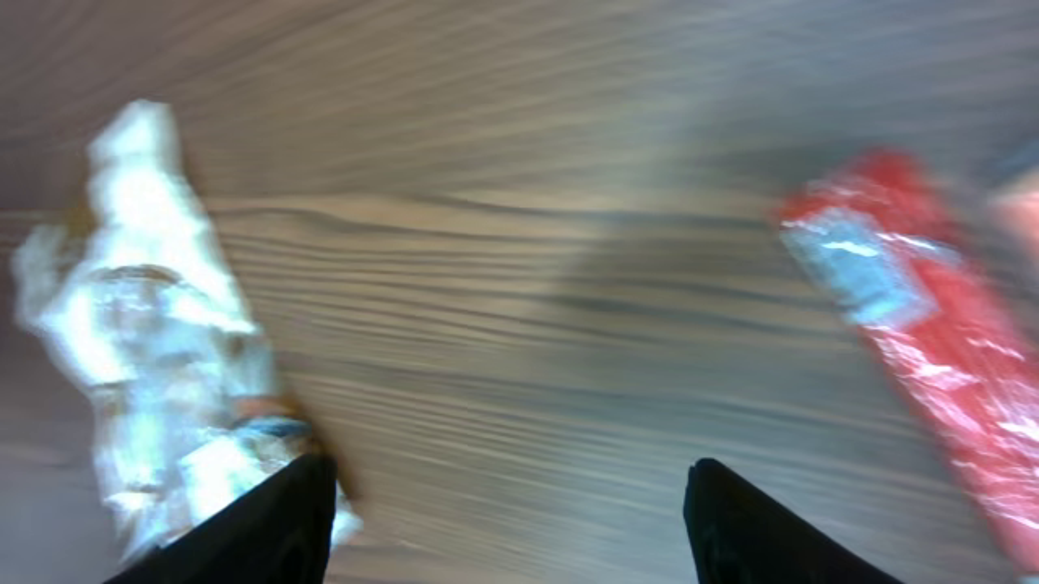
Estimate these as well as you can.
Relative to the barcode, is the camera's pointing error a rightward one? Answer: No.
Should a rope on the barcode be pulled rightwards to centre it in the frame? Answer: No.
